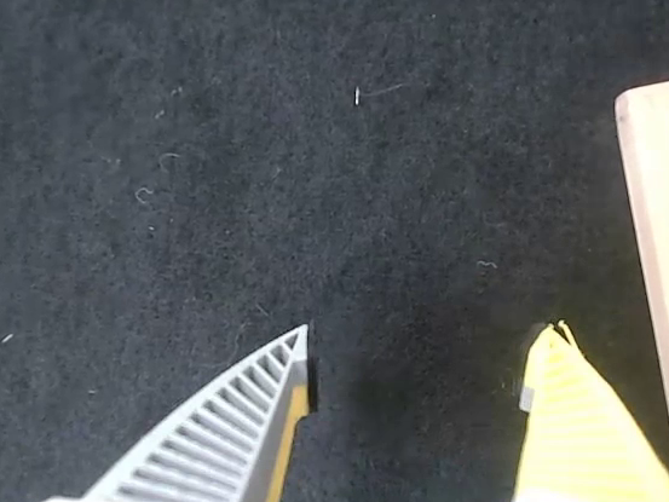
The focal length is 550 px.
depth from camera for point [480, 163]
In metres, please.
Approx. 0.138 meters.
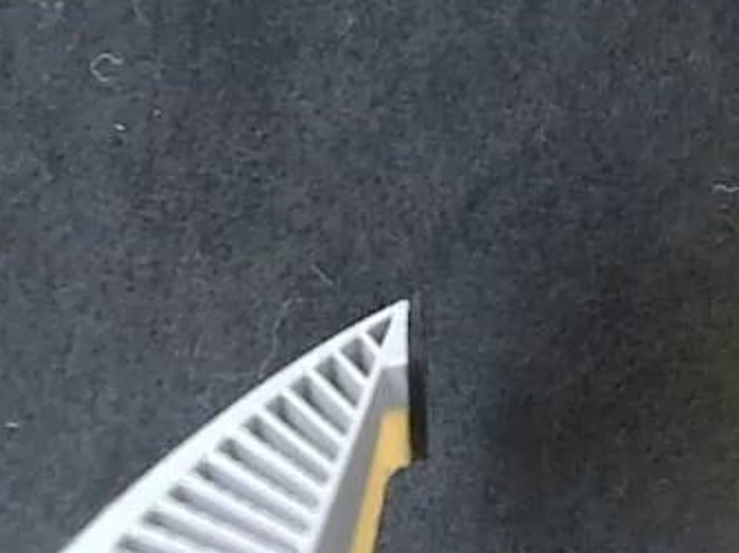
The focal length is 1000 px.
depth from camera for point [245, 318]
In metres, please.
Approx. 0.150 meters.
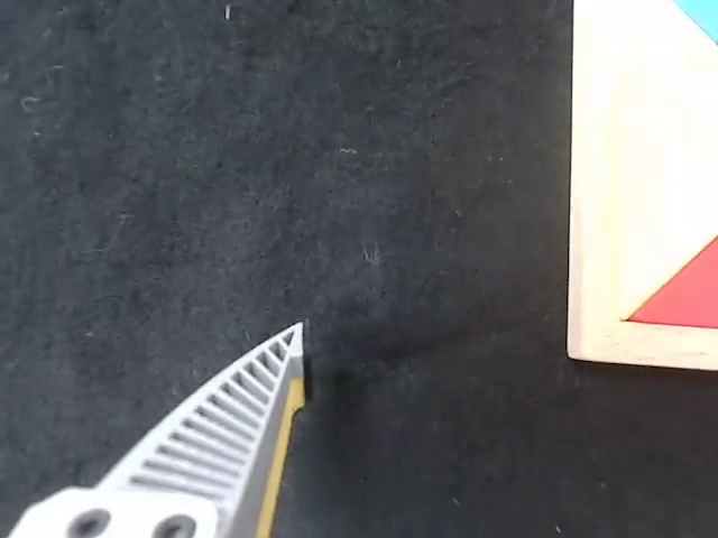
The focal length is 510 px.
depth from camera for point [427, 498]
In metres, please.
Approx. 0.130 meters.
